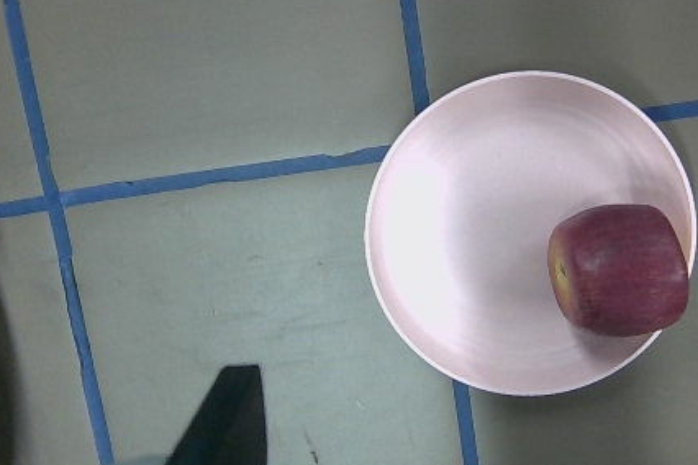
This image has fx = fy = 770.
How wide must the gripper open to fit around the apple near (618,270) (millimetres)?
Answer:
Roughly 79 millimetres.
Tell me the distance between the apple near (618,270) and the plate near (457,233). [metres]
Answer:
Roughly 0.110 metres.
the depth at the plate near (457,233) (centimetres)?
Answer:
Roughly 47.9 centimetres.
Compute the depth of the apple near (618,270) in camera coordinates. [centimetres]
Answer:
Roughly 40.8 centimetres.
